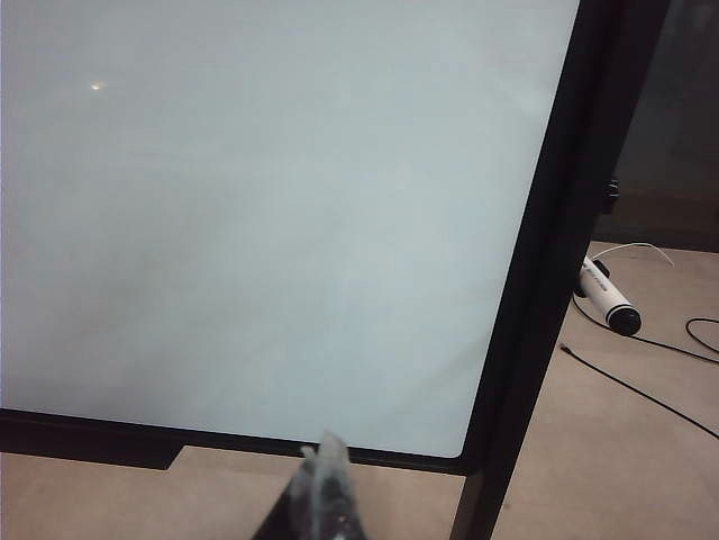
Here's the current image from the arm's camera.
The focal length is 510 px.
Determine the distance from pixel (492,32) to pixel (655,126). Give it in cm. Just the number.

229.8

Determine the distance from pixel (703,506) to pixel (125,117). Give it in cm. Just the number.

141.3

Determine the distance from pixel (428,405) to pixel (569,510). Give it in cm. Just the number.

96.3

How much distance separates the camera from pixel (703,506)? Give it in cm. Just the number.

116.6

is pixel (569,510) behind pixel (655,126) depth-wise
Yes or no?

No

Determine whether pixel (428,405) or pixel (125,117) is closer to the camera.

pixel (125,117)

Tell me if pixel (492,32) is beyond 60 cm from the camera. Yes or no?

No

